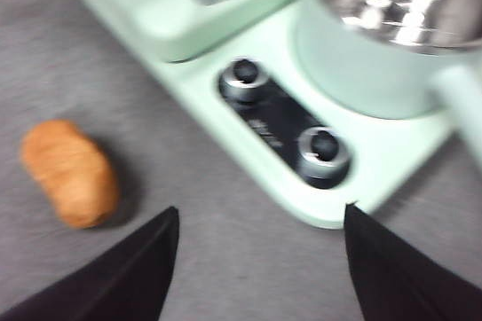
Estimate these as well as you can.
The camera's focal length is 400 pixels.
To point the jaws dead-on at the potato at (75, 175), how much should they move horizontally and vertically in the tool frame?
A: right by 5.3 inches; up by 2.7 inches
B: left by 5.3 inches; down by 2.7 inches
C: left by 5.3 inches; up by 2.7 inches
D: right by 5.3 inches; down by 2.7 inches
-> B: left by 5.3 inches; down by 2.7 inches
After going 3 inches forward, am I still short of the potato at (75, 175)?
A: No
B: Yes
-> B: Yes
